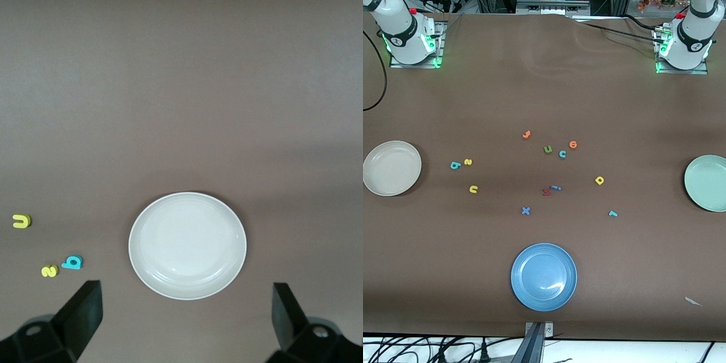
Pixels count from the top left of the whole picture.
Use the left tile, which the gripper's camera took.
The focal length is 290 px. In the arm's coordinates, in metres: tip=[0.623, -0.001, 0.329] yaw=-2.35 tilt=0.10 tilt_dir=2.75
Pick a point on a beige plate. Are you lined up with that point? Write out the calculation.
Beige plate: pixel (187, 245)
Where the gripper would land: (192, 176)
Offset right in the picture ≈ -0.011 m
Offset up in the picture ≈ -0.123 m
Picture right, in the arm's axes = (cos(yaw), sin(yaw)) = (cos(-2.35), sin(-2.35)) = (-0.703, -0.711)
Picture up, in the arm's axes = (-sin(yaw), cos(yaw)) = (0.711, -0.703)
Move = offset right × picture right + offset up × picture up = -0.011 × (-0.703, -0.711) + (-0.123) × (0.711, -0.703) = (-0.080, 0.094) m
Goal = tip + move = (0.623, -0.001) + (-0.080, 0.094) = (0.543, 0.093) m
Distance to move = √((-0.080)² + 0.094²) = 0.123 m
Lined up (within 0.02 m)? 0.123 ≥ 0.02, so no
